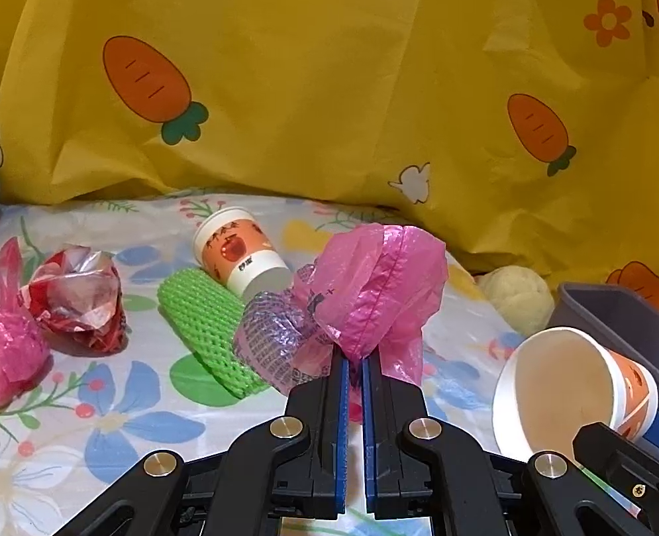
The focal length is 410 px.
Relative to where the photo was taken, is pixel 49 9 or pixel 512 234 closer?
pixel 49 9

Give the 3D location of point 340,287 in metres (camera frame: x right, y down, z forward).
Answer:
(0.003, 0.006, 0.118)

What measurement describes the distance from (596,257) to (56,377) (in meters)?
0.763

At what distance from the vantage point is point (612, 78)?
18.78 inches

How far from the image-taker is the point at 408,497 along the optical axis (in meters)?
0.067

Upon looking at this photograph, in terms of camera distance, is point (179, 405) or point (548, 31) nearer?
point (179, 405)

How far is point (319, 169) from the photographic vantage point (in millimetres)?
479

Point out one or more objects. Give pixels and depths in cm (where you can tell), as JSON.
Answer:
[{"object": "knotted pink bag", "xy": [9, 338]}, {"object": "purple printed wrapper", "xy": [273, 338], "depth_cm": 14.4}, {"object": "yellow carrot-print curtain", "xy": [360, 28], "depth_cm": 35.4}, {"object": "crumpled pink plastic bag", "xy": [379, 285], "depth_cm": 11.0}, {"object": "green foam net sleeve", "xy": [208, 333]}]

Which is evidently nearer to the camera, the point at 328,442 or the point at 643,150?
the point at 328,442

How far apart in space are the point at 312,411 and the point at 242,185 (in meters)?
0.446

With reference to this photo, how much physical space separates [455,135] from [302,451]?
514 mm

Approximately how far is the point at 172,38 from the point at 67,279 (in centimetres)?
31.1

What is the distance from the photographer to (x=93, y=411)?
0.226 m

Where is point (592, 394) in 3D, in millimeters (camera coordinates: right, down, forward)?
(114, 57, 144)

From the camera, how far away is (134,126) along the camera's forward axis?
0.440 meters

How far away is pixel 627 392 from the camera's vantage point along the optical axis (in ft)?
0.438

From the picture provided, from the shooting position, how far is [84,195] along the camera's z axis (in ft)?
1.387

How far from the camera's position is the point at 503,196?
597 millimetres
